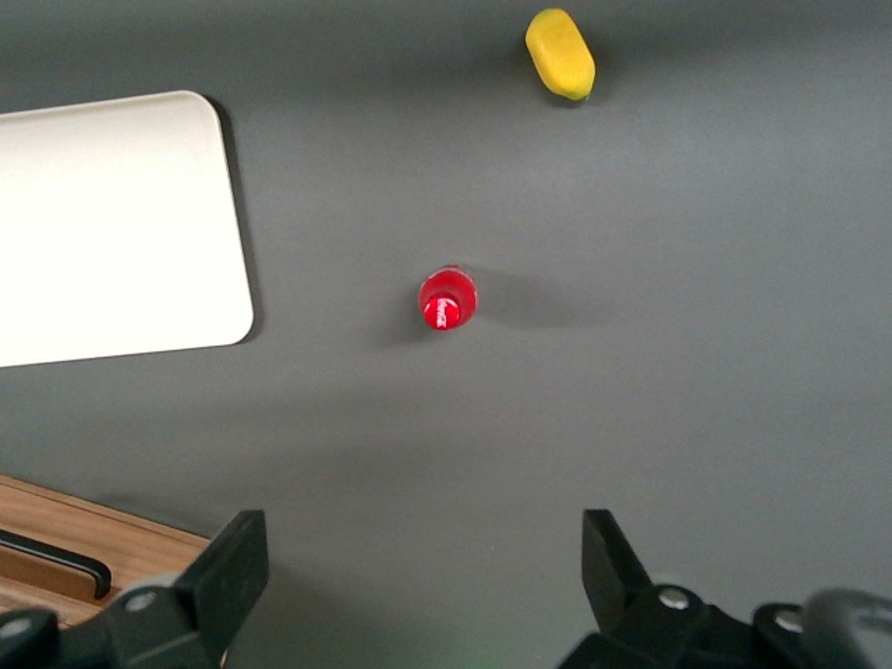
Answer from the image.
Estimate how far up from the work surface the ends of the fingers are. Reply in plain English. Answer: The tool tip's height over the work surface is 434 millimeters.
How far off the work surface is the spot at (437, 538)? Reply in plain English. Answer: Measured up from the work surface, the spot at (437, 538) is at 0 millimeters.
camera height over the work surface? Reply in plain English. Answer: The camera is 576 millimeters above the work surface.
